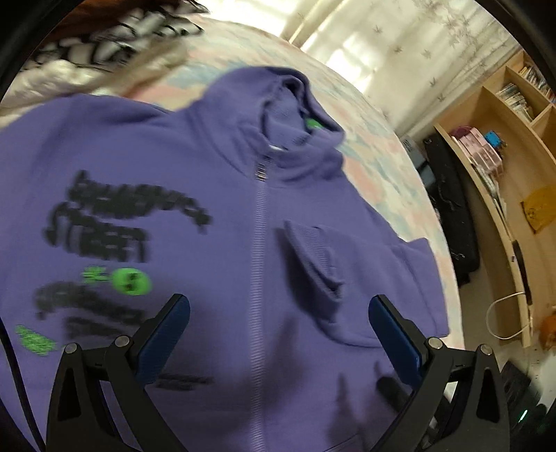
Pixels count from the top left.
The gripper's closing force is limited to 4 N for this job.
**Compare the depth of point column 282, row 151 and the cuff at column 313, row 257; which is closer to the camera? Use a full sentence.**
Comparing point column 282, row 151 and the cuff at column 313, row 257, the smaller distance from the camera belongs to the cuff at column 313, row 257.

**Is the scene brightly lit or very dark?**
Brightly lit

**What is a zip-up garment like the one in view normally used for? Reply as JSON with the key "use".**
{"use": "wearing on the upper body for warmth"}

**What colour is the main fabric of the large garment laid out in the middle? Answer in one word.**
Purple

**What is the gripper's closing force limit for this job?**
4 N

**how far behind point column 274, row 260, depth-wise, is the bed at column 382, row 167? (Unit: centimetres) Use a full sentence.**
Relative to the camera, the bed at column 382, row 167 is deeper than point column 274, row 260 by 28.3 centimeters.

